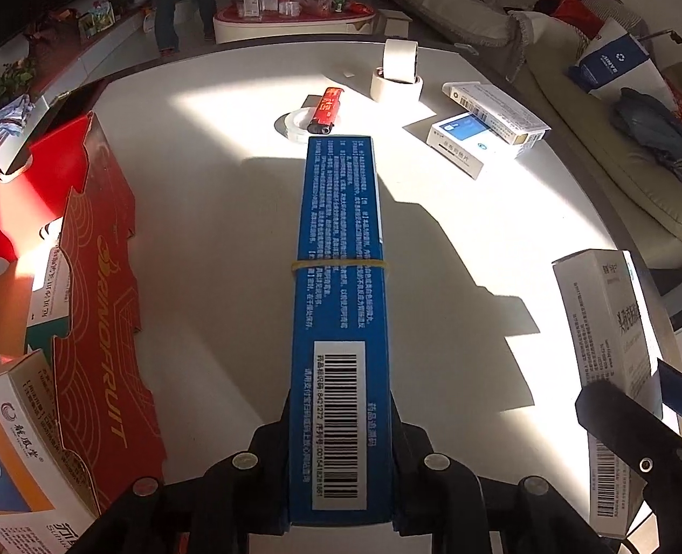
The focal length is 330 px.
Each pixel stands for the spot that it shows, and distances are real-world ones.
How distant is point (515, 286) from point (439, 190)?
9.6 centimetres

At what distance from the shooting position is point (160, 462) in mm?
121

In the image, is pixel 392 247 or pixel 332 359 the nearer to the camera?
pixel 332 359

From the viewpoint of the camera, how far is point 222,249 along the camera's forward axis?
0.195 m

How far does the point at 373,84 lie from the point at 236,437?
340mm

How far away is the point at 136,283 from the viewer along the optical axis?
0.573 feet

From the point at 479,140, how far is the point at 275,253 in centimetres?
21.6

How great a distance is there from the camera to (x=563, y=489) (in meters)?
0.138

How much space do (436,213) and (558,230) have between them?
0.401 ft

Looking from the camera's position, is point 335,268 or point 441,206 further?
point 441,206

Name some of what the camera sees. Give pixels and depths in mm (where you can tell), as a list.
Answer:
- red carton (94,263): 124 mm
- long blue medicine box (336,263): 92 mm
- clear tape roll (295,126)
- white table (213,275): 184 mm
- person (165,5)
- red lighter (324,110): 265 mm

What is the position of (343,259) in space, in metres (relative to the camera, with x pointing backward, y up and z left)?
(-0.093, 0.005, -0.001)

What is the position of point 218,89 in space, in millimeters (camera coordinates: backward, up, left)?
(-320, 223, 140)

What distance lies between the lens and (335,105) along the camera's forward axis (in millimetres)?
271

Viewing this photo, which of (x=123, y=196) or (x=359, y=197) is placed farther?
(x=123, y=196)

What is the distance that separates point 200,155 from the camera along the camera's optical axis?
0.248 m

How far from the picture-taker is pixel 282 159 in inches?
9.85

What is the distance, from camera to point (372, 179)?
0.108 m
